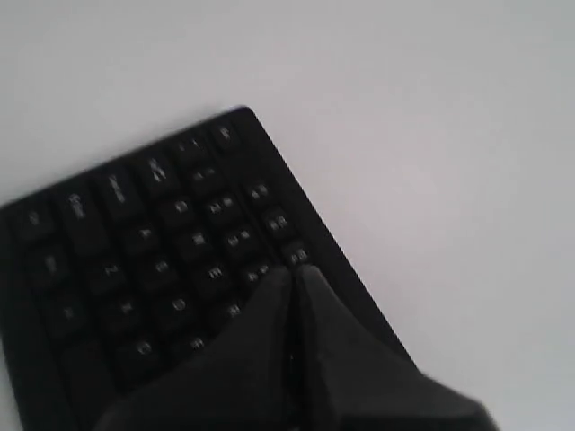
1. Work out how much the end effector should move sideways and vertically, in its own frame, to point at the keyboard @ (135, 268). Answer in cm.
left 6.7 cm; down 2.3 cm
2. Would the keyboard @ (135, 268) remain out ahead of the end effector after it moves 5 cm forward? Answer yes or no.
yes
